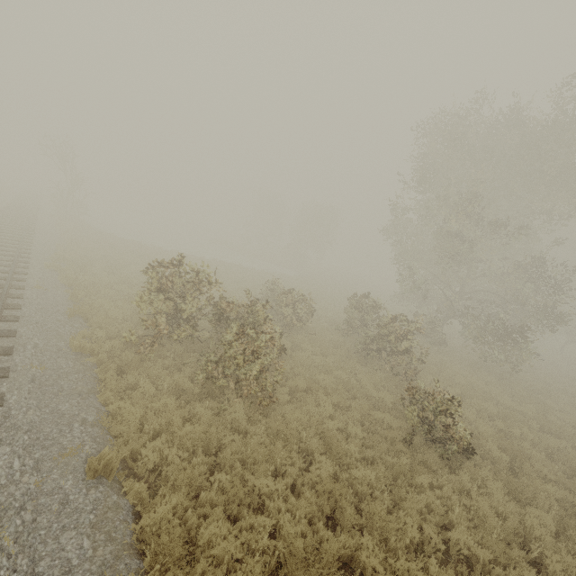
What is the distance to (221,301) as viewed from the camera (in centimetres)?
1003

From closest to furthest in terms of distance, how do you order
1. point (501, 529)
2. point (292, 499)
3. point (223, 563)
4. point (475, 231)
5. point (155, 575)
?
point (155, 575) < point (223, 563) < point (292, 499) < point (501, 529) < point (475, 231)

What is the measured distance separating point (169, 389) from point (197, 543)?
3962mm

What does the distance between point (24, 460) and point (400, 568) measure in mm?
6453

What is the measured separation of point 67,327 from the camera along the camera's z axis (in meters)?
9.40

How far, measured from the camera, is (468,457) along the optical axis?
27.8ft

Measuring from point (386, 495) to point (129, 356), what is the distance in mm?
7807

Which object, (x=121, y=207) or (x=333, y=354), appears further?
(x=121, y=207)

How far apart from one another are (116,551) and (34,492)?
5.29ft

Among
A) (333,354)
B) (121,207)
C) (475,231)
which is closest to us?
(333,354)

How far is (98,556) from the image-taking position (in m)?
3.87

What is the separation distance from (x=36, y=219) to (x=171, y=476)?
2971 centimetres

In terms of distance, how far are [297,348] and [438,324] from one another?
12.4 meters

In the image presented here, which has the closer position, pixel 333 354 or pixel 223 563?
pixel 223 563

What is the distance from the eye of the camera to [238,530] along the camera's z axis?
5078 mm

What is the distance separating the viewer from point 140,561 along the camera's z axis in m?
4.14

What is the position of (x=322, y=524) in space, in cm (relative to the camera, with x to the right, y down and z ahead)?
(68, 464, 566)

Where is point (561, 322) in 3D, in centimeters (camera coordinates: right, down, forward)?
(1623, 206, 1711)

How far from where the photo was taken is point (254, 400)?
867 cm

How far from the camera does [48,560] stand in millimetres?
3682

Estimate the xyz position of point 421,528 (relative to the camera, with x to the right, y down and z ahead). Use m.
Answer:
(2.90, 5.23, 6.26)
